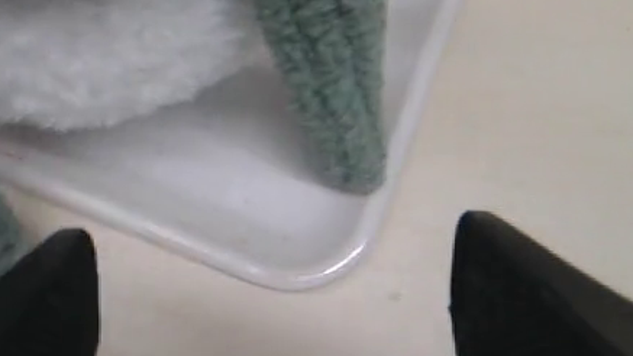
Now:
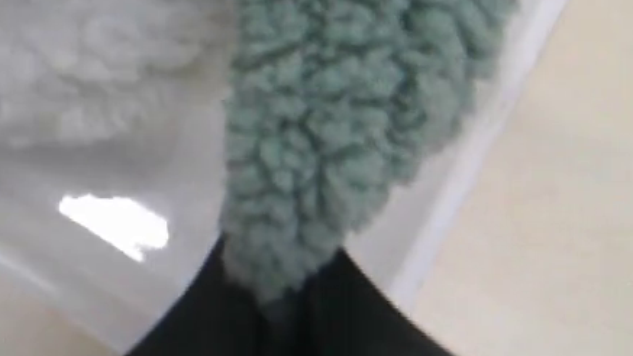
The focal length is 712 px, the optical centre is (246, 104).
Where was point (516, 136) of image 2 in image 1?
[465, 41]
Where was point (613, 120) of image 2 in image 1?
[538, 15]
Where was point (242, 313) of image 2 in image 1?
on the gripper
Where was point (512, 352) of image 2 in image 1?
[483, 192]
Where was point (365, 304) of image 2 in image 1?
on the gripper
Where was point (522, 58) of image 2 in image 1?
out of view
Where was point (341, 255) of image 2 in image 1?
on the gripper
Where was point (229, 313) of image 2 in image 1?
on the gripper
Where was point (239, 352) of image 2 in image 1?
on the gripper
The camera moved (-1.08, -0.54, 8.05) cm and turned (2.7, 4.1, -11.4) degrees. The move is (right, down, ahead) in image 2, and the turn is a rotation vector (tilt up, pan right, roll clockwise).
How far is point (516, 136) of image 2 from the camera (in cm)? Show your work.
Same point in image 1: (465, 41)
Lens distortion: small
Corrected for the turn = (465, 41) rotated by (-2.7, -4.1, 11.4) degrees = (415, 114)
Parallax in x = 415 - 516 = -101 px
Pixels from centre = 415 - 246 = 169 px
Depth = (focal length * move right - pixels from centre * move ahead) / parallax = (712 * (-1.08) - 169 * 8.05) / (-101) = (-768.96 - 1360.45) / (-101) = -2129.41 / (-101) = 21.1 cm
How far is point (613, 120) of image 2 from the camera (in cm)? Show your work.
Same point in image 1: (538, 15)
Lens distortion: small
Corrected for the turn = (538, 15) rotated by (-2.7, -4.1, 11.4) degrees = (488, 103)
Parallax in x = 488 - 613 = -125 px
Pixels from centre = 488 - 246 = 242 px
Depth = (focal length * move right - pixels from centre * move ahead) / parallax = (712 * (-1.08) - 242 * 8.05) / (-125) = (-768.96 - 1948.1) / (-125) = -2717.06 / (-125) = 21.7 cm
